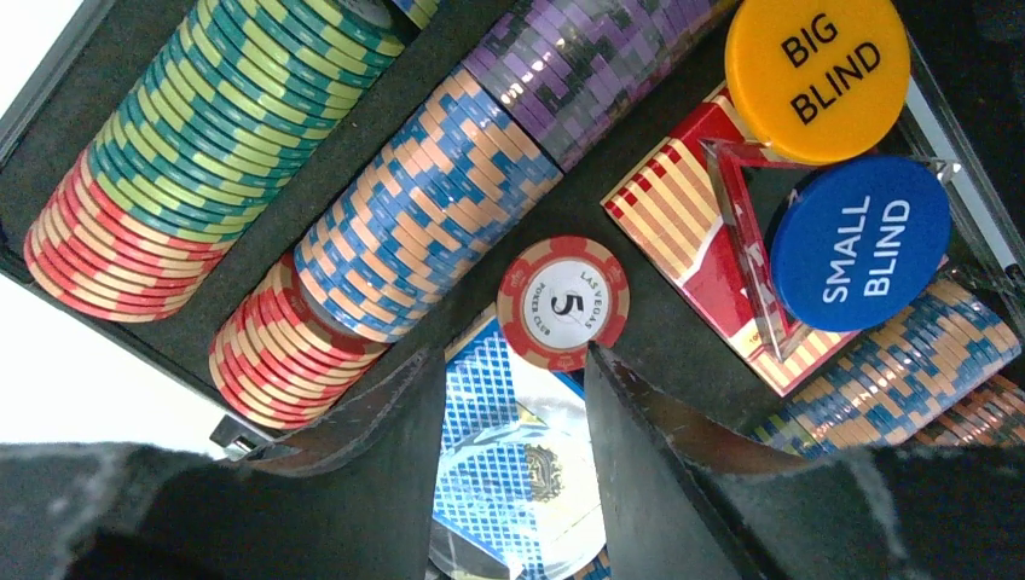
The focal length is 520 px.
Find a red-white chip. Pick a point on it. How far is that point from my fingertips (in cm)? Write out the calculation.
Where the fingertips would meet: pixel (514, 351), depth: about 14.9 cm
Red-white chip: pixel (563, 295), depth: about 14.9 cm
Forward = object depth - fingertip depth = 14.9 - 14.9 = 0.0 cm
Right of the fingertips: about 1.4 cm
Down from the fingertips: about -1.6 cm
Distance = sqrt(forward^2 + right^2 + down^2) = sqrt(0.0^2 + 1.4^2 + (-1.6)^2) = 2.1 cm
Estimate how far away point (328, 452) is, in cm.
7.1
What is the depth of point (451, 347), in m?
0.156
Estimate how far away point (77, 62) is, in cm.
12.2
